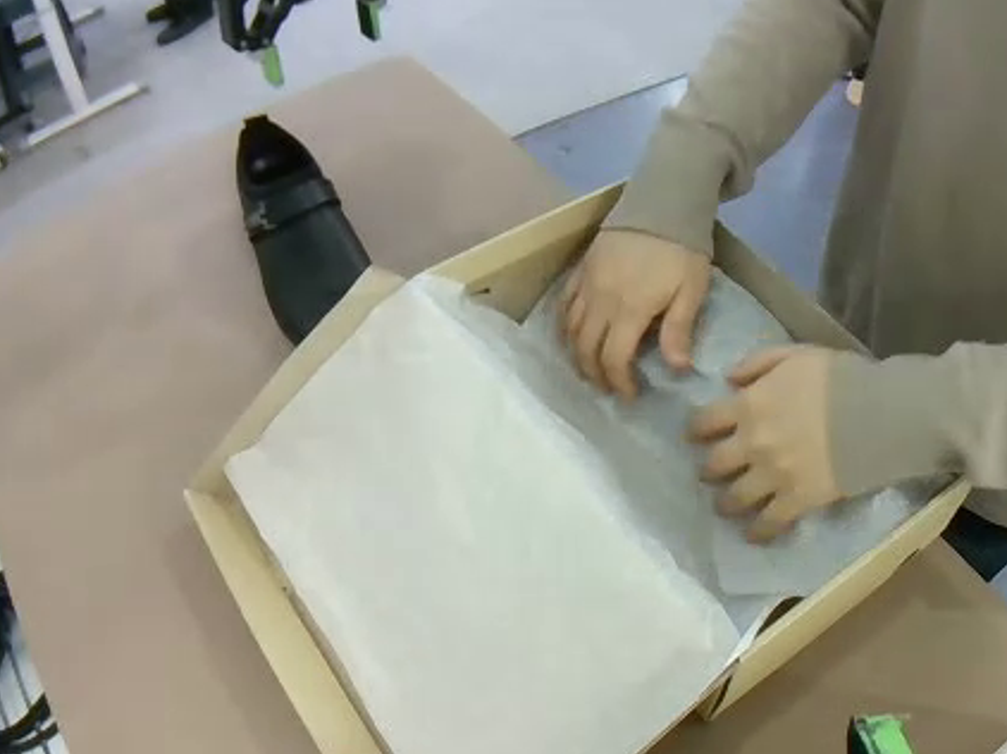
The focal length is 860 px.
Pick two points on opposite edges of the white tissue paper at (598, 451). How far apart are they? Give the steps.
True size ≈ 37.5 cm
Opposite edges: (347, 674), (760, 308)
Apparent size = √((760 − 347)² + (674 − 308)²) = 552 px
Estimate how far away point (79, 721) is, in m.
0.493
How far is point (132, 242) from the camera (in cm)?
73.7
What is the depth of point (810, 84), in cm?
56.6
